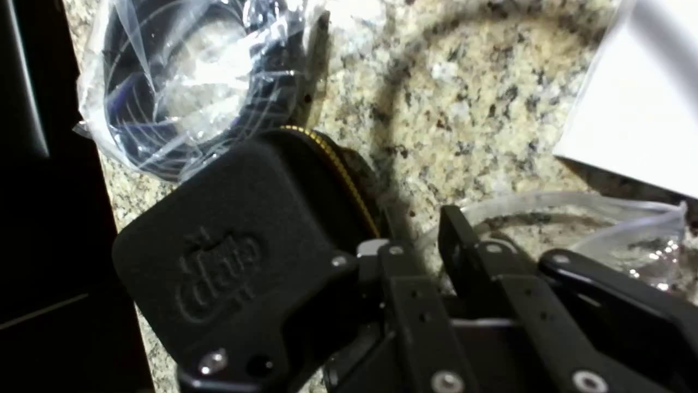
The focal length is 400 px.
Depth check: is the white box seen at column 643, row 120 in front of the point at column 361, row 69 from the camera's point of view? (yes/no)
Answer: yes
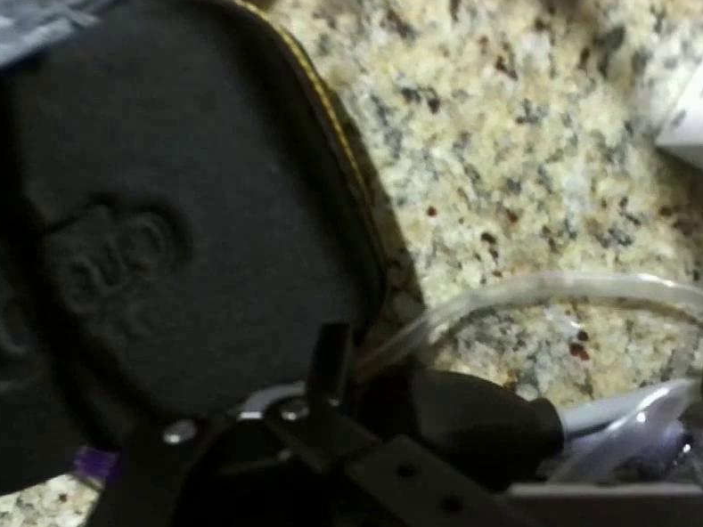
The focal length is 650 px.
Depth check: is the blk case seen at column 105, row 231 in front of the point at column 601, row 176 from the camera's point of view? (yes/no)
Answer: yes
